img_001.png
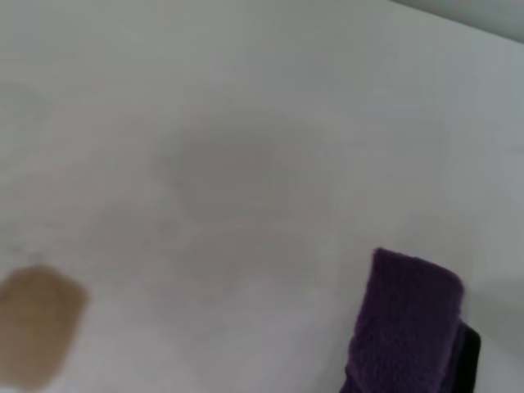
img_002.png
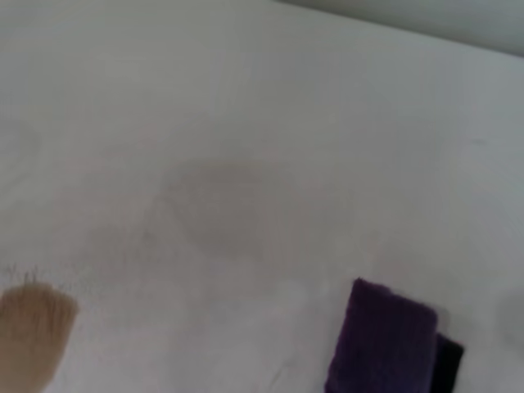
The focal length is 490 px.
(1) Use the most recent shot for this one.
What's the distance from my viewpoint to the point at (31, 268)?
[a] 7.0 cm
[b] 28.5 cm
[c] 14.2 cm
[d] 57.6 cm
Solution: b
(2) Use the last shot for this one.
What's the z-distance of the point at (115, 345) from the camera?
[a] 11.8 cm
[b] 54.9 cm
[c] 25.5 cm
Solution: c
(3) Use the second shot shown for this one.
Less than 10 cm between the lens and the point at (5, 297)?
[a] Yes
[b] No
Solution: b
